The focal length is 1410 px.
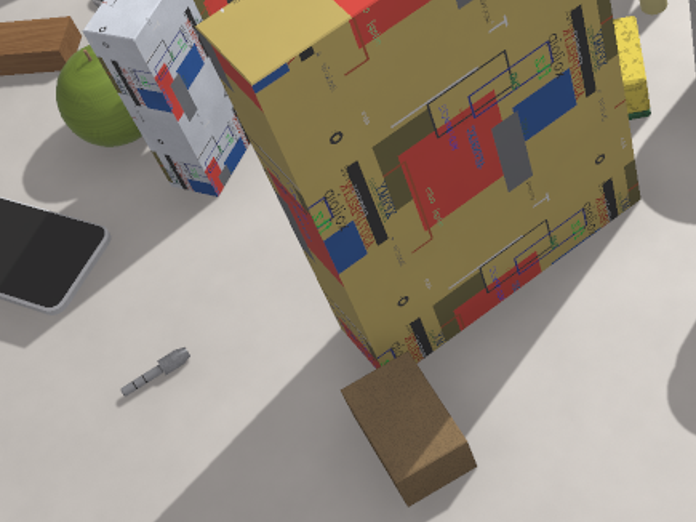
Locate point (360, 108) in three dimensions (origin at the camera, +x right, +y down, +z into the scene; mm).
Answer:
(7, -78, 715)

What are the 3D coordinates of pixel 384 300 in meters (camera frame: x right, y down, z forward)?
(0.022, 0.023, 0.825)

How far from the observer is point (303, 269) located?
3.127 feet

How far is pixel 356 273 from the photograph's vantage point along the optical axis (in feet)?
2.607

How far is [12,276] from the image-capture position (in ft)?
3.307

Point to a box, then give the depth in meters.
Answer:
(436, 101), 0.744 meters

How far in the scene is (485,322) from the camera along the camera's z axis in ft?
2.919

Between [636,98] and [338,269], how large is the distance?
0.274m

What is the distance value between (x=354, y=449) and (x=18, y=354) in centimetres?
26.3

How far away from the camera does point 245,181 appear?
101.4cm

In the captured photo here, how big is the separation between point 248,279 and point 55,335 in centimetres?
14.1

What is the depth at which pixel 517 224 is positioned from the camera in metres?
0.854

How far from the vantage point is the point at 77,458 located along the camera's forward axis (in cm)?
91.1

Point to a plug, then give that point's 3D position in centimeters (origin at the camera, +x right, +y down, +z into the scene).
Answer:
(162, 367), at (-12.1, 7.0, 92.3)

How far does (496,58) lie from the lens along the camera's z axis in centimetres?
75.0

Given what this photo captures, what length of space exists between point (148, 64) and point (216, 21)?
21.7cm
